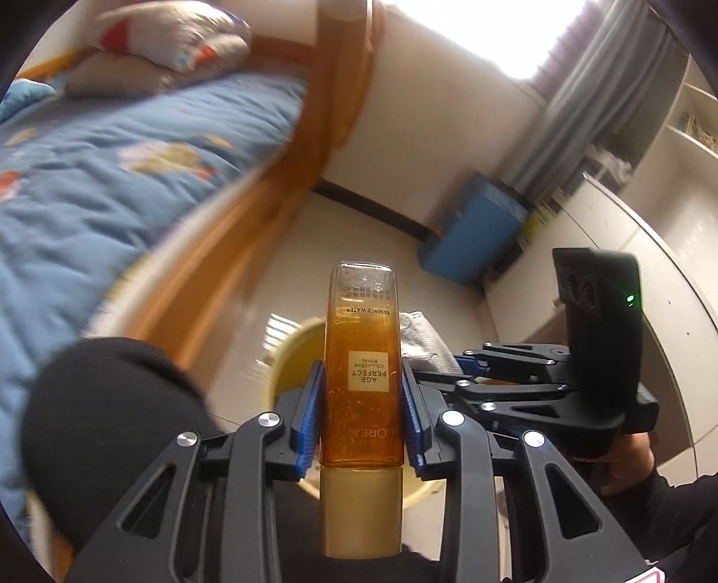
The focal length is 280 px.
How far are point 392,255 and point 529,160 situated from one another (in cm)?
73.9

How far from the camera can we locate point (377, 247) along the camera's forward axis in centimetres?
110.8

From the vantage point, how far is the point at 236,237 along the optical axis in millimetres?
395

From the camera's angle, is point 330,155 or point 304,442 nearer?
point 304,442

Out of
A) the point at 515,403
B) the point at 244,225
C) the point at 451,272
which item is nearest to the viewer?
the point at 515,403

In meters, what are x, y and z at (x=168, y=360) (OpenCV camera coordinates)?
(-0.116, 0.036, 0.134)

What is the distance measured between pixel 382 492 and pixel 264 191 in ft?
1.577

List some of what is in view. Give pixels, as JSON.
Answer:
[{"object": "amber essence-water bottle", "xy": [363, 373]}]

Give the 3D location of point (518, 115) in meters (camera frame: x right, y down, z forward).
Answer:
(0.662, -0.776, 0.824)

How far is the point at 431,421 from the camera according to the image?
0.079m

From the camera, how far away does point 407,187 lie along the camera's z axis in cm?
114.1

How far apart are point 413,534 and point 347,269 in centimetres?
64.8

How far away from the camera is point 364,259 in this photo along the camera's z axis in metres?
1.018

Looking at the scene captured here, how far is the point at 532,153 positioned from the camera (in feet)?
2.831

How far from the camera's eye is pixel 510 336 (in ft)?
2.819

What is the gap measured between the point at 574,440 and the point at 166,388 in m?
0.210

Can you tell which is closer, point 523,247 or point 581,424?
point 581,424

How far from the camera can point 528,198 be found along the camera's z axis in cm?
98.6
